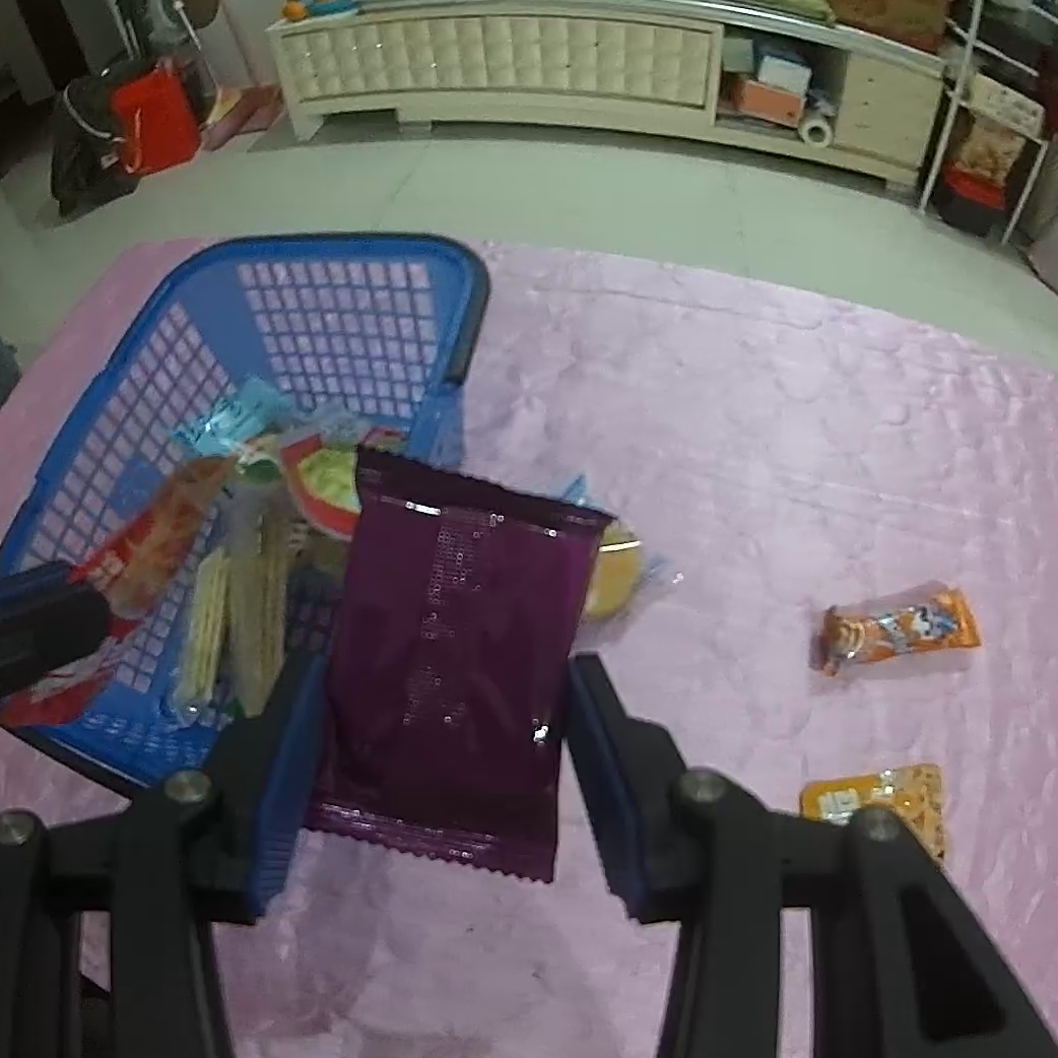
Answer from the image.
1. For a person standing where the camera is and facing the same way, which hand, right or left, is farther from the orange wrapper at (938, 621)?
left
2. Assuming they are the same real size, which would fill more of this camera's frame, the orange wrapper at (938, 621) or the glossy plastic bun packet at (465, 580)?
the glossy plastic bun packet
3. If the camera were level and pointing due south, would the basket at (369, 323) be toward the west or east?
east
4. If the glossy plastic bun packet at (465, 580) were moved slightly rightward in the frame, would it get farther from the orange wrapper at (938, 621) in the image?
no
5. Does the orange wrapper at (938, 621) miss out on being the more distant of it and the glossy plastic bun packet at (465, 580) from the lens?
no
